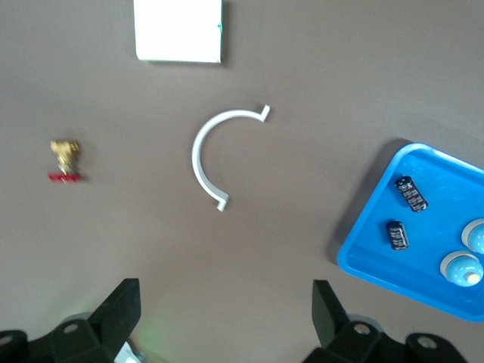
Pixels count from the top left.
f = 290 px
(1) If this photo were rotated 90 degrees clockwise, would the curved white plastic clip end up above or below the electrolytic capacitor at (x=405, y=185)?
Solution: above
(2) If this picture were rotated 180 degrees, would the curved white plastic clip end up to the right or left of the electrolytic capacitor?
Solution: right
